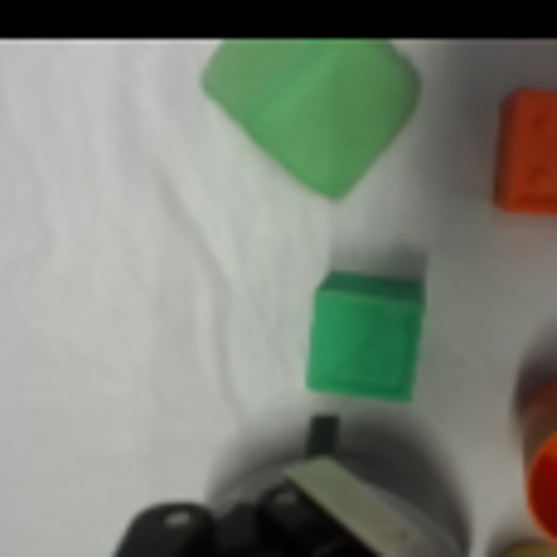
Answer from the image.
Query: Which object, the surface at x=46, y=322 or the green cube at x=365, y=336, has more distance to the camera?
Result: the surface at x=46, y=322
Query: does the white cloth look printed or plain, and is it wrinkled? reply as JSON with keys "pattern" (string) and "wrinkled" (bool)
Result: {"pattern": "plain", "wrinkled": true}
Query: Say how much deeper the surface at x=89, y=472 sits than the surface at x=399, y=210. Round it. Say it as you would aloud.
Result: three inches
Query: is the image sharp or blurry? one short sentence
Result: It's blurry, with soft edges throughout.
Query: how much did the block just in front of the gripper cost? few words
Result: can't tell from a photo
